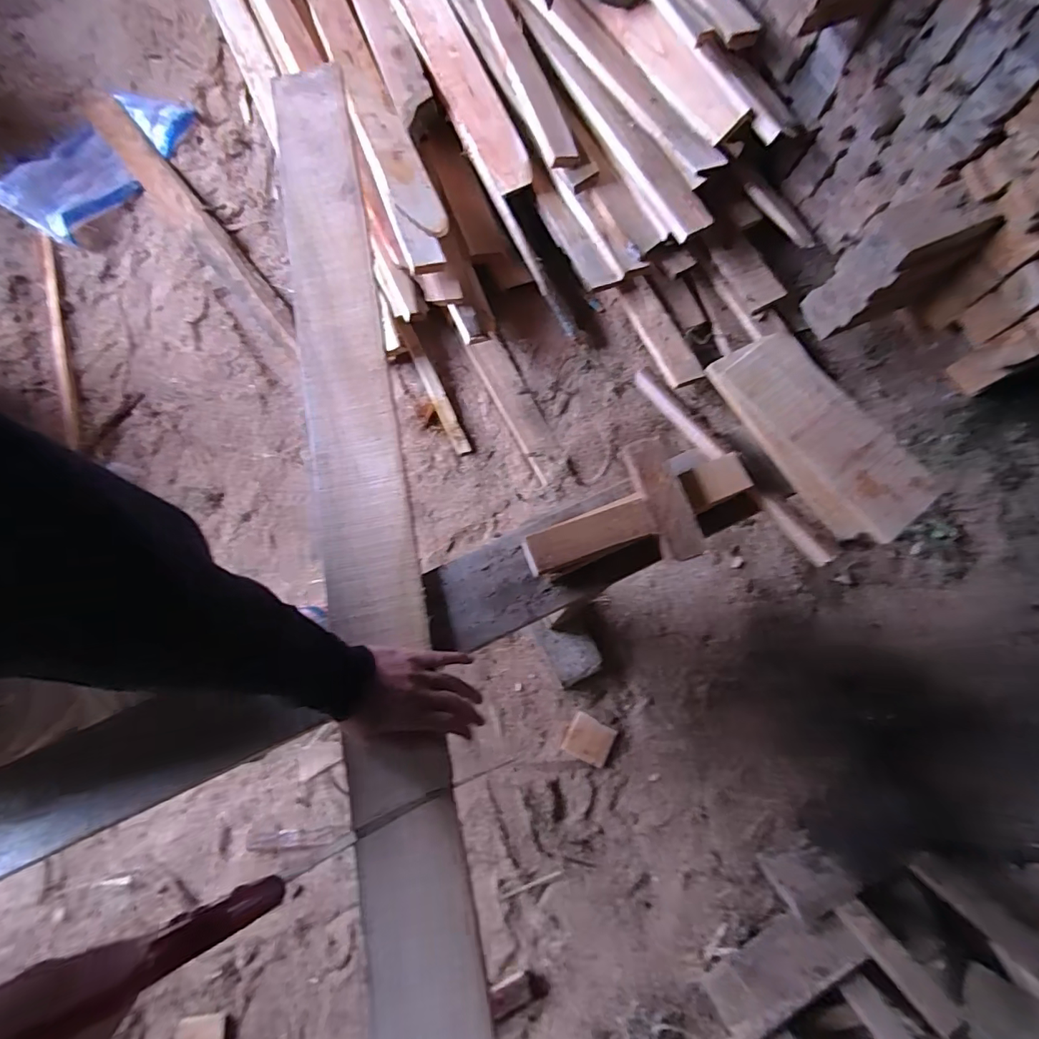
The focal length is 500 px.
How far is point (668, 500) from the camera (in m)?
0.54
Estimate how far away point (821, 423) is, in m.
0.60
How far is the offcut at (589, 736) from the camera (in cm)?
119.1
